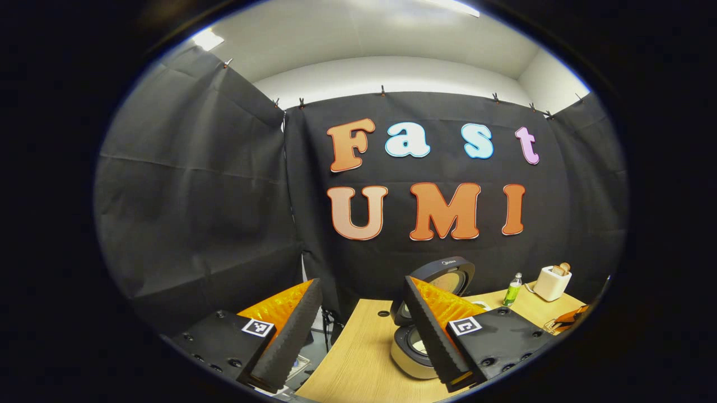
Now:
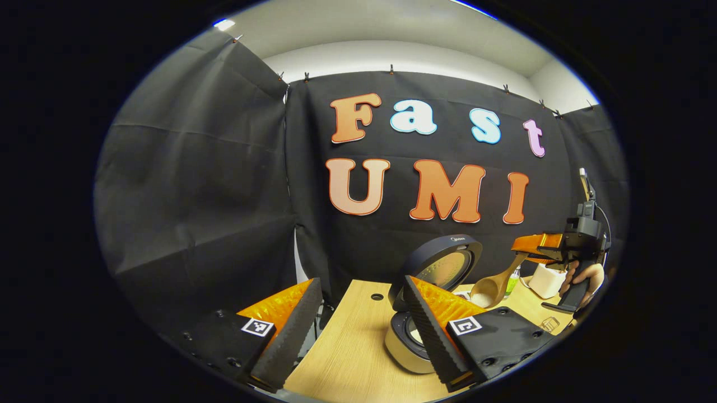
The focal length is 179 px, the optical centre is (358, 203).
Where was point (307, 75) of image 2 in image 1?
[302, 101]
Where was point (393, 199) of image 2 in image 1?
[393, 223]
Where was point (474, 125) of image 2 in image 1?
[466, 142]
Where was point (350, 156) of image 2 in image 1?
[350, 184]
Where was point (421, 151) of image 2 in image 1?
[417, 174]
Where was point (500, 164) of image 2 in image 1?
[495, 178]
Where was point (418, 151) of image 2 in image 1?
[413, 174]
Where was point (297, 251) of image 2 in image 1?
[305, 274]
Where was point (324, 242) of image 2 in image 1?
[330, 265]
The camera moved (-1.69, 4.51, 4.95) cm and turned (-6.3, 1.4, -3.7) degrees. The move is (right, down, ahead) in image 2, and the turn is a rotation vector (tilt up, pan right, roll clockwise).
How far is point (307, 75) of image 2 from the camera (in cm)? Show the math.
Match in image 1: (302, 101)
Lens distortion: too large to triangulate
Depth by eye ≈ 87.1 cm
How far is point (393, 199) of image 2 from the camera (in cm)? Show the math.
Match in image 1: (393, 223)
Lens distortion: small
With the camera's turn undone = (393, 223) rotated by (6.3, -1.4, 3.7) degrees = (388, 205)
Parallax in y = 205 − 199 = 6 px, too small to triangulate
Depth by eye ≈ 85.9 cm
